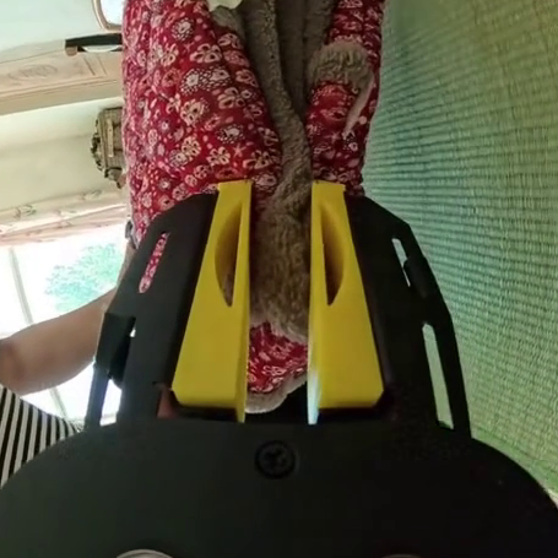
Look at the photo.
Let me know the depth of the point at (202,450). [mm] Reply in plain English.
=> The camera sees the point at (202,450) at a depth of 54 millimetres.
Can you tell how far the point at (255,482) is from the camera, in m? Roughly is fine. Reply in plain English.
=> Measured from the camera, the point at (255,482) is 0.05 metres away.
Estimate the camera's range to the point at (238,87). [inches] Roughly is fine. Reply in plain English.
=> The point at (238,87) is at a depth of 4 inches.
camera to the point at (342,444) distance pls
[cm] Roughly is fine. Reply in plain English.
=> The estimated depth of the point at (342,444) from the camera is 5 centimetres.
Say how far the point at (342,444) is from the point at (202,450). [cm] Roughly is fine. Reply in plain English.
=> In the real scene, the point at (342,444) and the point at (202,450) are separated by 2 centimetres, point to point.
